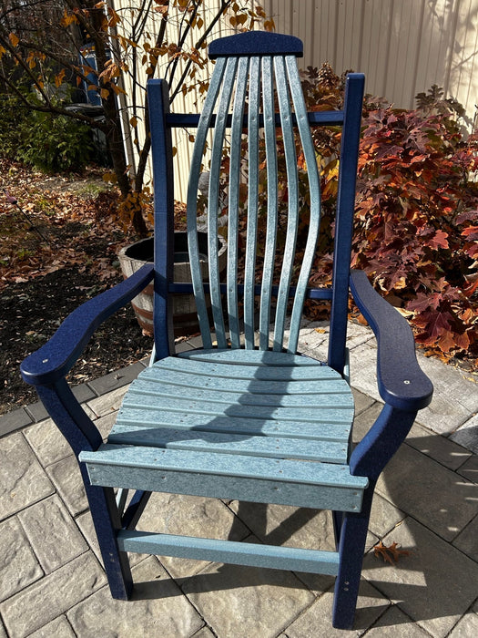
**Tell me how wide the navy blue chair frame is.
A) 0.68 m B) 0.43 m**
A

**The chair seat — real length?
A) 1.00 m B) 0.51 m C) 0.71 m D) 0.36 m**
B

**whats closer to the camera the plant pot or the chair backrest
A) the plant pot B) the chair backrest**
B

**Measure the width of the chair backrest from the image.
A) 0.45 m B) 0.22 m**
A

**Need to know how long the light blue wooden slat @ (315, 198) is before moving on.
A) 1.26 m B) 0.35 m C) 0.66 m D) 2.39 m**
C

